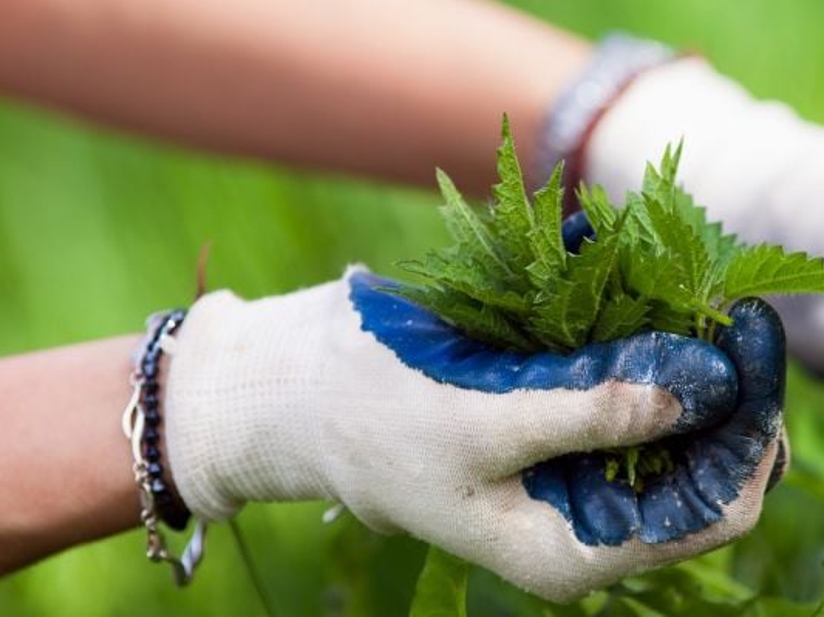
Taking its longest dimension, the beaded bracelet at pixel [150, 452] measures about 3 in.
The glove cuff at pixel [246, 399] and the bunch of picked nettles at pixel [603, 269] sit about 5 in from each other.
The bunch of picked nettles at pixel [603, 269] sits 24 in from the camera.
